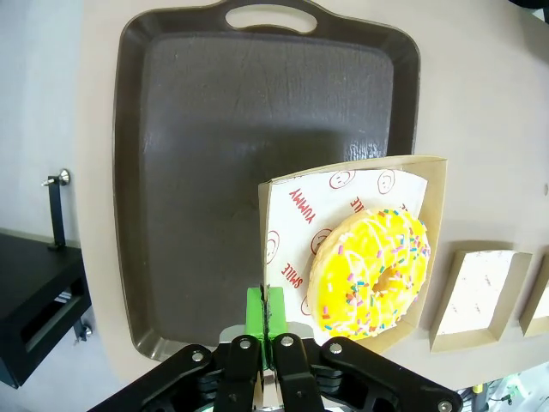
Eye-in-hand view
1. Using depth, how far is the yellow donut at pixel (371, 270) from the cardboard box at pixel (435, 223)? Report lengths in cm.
6.5 cm
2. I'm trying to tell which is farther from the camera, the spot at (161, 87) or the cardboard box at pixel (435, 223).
the spot at (161, 87)
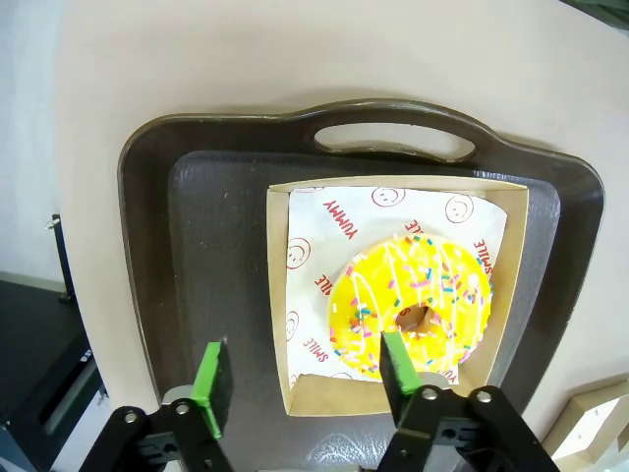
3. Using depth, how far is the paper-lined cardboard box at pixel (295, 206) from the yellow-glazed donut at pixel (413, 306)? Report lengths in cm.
8.1 cm
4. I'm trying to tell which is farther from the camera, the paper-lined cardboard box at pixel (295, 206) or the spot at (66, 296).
the spot at (66, 296)
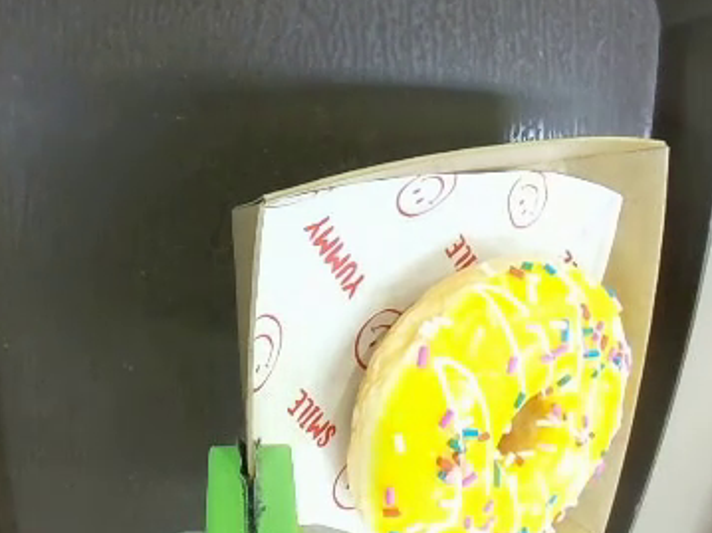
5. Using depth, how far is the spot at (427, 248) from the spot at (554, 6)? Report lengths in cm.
12.7 cm
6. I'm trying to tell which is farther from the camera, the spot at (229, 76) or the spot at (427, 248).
the spot at (229, 76)
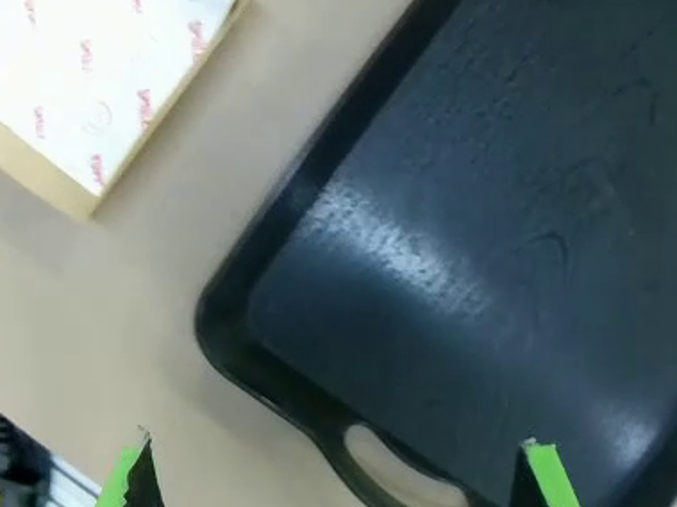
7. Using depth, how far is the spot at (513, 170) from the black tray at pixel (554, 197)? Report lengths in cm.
2.7 cm
